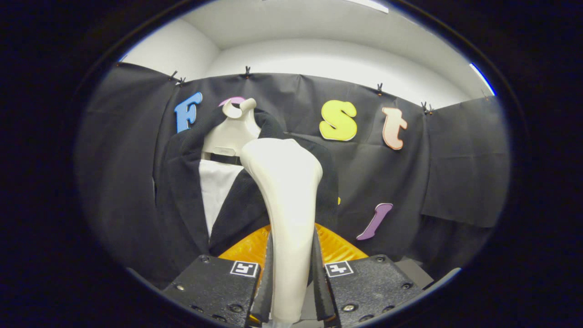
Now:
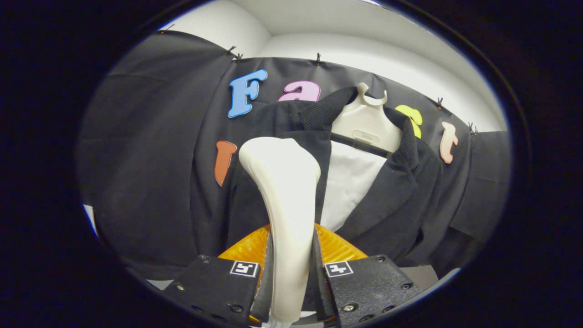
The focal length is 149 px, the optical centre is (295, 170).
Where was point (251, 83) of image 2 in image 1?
[190, 107]
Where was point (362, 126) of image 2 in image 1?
[225, 141]
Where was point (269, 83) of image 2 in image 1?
[205, 104]
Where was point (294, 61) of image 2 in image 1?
[226, 78]
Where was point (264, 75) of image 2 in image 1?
[200, 97]
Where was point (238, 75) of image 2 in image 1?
[180, 100]
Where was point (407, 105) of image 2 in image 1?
[338, 99]
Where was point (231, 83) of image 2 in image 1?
[175, 108]
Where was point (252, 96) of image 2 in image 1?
[191, 120]
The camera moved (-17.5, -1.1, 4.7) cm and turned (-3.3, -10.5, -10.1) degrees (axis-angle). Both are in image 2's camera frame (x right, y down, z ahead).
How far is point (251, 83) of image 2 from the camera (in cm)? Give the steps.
In image 1: (190, 107)
Lens distortion: too large to triangulate
Estimated depth ≈ 72.0 cm
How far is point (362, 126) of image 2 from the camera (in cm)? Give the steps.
In image 1: (225, 141)
Lens distortion: too large to triangulate
Estimated depth ≈ 21.2 cm
